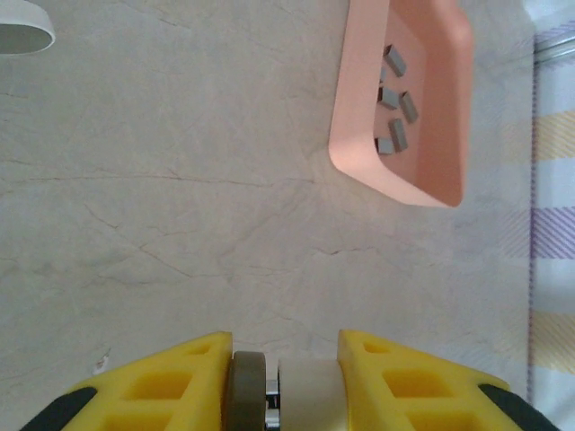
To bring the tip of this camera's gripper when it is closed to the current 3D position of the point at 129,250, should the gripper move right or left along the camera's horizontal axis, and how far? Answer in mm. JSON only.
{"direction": "left", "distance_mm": 71}

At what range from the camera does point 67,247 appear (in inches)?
5.79

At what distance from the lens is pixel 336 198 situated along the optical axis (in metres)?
0.257

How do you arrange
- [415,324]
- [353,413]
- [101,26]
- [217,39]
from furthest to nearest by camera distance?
[415,324] > [217,39] > [101,26] > [353,413]

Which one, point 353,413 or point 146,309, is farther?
point 146,309

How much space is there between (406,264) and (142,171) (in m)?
0.239

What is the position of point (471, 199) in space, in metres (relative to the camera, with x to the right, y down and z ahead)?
(0.223, -0.020, 0.413)

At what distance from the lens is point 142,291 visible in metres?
0.166

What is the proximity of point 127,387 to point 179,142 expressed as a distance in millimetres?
138

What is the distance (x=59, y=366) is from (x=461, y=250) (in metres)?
0.381

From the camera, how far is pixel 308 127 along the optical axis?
242mm

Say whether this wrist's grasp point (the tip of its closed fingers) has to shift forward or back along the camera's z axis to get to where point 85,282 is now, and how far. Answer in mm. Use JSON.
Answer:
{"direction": "forward", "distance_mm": 58}

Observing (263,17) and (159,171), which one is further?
(263,17)

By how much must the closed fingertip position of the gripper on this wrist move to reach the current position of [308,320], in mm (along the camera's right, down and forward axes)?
(17, 34, 141)

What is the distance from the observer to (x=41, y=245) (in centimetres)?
14.1

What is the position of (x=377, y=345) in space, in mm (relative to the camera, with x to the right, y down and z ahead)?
(22, 29, 80)

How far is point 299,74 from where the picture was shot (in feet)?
0.782

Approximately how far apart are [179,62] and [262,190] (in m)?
0.083

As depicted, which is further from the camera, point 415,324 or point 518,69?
point 518,69

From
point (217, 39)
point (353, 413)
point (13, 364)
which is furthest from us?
point (217, 39)

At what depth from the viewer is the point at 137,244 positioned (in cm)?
16.5

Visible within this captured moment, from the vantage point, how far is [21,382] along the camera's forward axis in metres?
0.135

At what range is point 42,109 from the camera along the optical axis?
0.143 meters

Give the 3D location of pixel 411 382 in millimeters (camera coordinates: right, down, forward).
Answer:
(26, 34, 71)

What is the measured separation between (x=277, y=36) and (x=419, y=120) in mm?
174

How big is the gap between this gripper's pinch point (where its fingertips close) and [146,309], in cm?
9.9

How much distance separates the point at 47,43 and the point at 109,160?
51 mm
